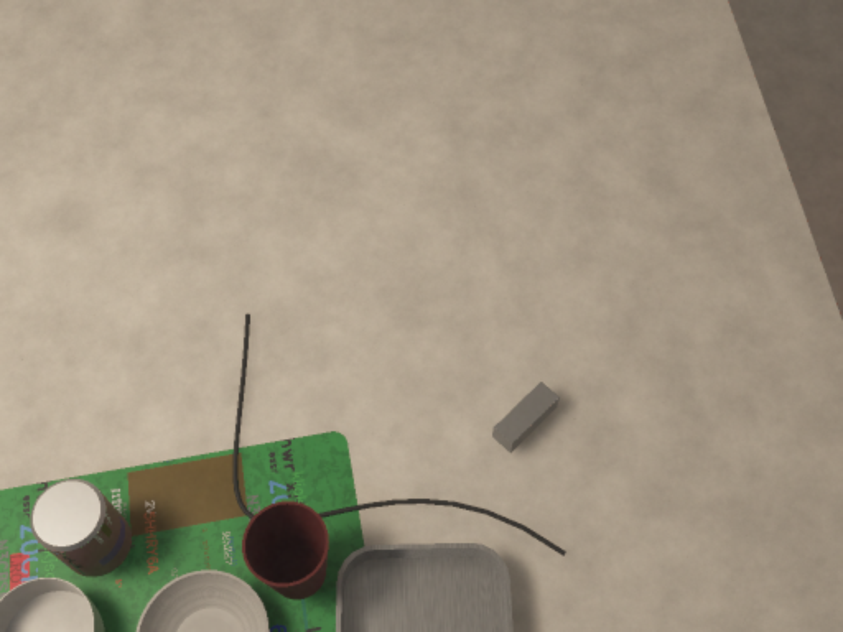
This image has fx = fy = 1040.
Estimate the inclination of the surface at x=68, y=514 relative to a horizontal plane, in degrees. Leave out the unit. 0
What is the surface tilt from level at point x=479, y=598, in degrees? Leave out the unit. 0
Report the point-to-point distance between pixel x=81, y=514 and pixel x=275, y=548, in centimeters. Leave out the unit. 20.1
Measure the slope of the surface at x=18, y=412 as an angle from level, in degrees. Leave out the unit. 0
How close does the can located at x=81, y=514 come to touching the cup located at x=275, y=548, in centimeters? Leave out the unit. 14.1
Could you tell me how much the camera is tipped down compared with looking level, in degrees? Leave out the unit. 62
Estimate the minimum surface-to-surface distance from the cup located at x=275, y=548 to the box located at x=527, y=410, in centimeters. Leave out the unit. 22.6
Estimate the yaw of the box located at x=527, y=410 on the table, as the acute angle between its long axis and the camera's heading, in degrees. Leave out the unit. 46
